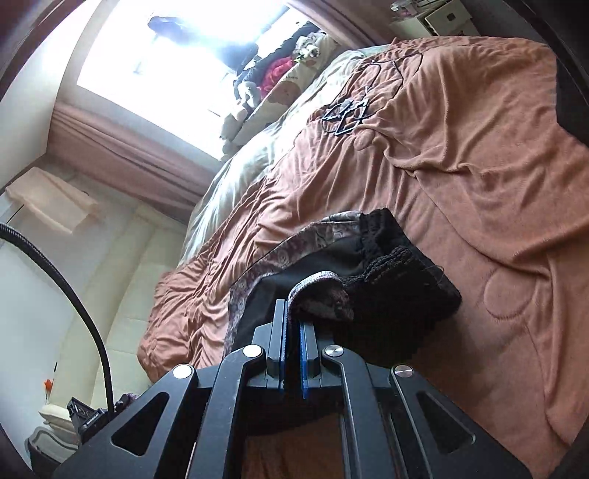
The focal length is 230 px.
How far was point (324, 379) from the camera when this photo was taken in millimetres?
75

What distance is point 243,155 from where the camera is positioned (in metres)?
1.083

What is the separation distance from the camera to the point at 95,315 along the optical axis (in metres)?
0.947

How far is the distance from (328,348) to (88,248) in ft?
5.717

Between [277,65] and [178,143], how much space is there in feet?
2.732

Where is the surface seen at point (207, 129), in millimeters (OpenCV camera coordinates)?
(-622, -911, 1508)

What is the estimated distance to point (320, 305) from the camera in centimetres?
11.6

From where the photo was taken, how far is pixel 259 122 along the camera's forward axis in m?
1.263

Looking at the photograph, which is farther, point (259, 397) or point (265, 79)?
point (265, 79)

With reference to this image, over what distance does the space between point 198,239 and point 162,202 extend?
85.2 centimetres

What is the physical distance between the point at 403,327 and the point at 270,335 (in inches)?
3.28

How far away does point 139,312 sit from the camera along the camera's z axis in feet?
3.713

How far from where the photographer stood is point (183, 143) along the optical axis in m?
1.393

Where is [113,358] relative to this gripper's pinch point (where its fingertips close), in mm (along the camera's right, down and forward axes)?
(-909, 494, 735)

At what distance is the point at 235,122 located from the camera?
128.3 cm

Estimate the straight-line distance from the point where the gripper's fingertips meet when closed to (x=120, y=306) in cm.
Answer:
139.8

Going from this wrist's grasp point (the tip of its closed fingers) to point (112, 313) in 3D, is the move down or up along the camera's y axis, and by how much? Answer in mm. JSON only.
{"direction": "down", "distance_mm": 297}

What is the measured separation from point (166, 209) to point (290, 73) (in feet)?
4.329

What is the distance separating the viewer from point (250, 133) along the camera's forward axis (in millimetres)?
1314

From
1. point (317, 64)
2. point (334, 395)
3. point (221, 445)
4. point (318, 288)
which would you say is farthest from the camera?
point (317, 64)

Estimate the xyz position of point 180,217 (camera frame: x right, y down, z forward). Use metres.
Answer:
(-0.881, -0.285, 1.717)

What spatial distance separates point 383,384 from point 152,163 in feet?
5.858

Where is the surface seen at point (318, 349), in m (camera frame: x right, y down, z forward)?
(0.010, 0.038, 0.089)

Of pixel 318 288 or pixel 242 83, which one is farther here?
pixel 242 83

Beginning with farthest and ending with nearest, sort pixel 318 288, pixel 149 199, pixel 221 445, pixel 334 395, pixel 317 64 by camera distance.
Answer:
1. pixel 149 199
2. pixel 317 64
3. pixel 318 288
4. pixel 334 395
5. pixel 221 445

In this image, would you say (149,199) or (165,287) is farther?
(149,199)

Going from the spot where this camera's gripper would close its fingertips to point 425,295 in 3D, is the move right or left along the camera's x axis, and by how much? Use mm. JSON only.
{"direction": "right", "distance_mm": 76}
